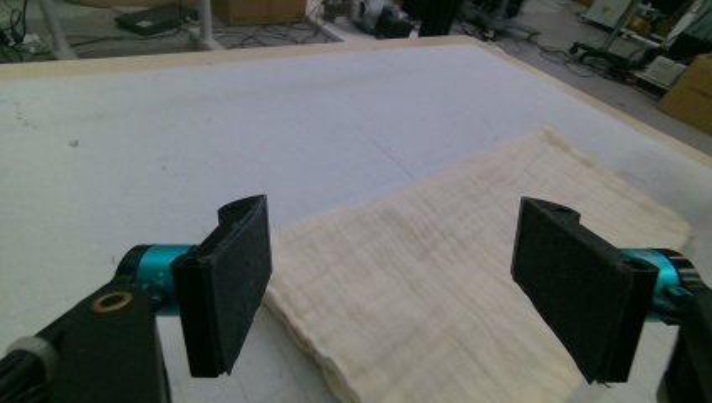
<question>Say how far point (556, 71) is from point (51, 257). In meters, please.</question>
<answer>Around 3.173 meters.</answer>
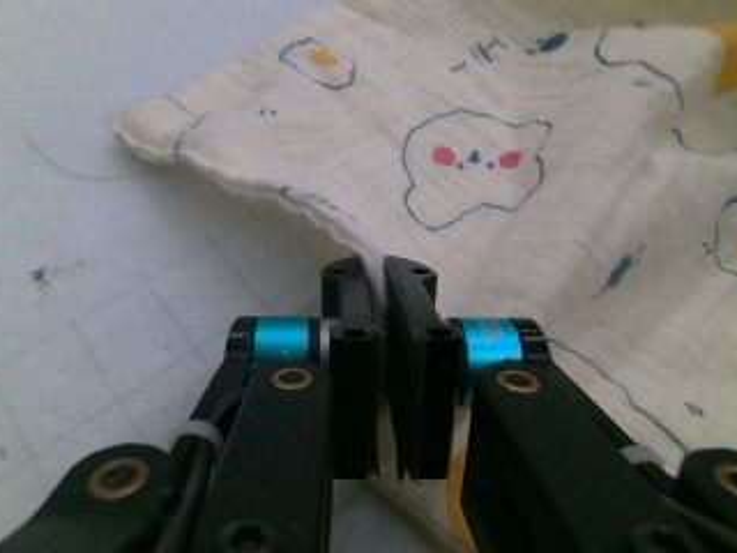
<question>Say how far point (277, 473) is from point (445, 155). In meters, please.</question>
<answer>Around 0.131 meters.</answer>
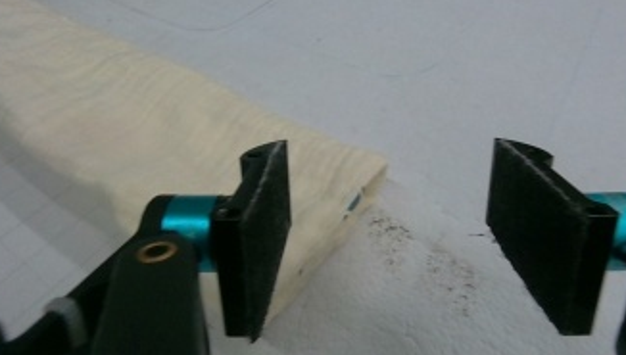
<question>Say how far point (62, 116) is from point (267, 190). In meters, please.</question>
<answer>Around 0.150 meters.</answer>
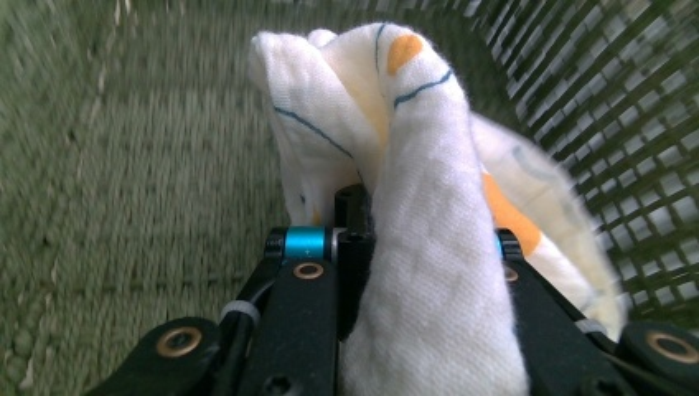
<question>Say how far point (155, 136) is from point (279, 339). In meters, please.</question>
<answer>Around 0.164 meters.</answer>
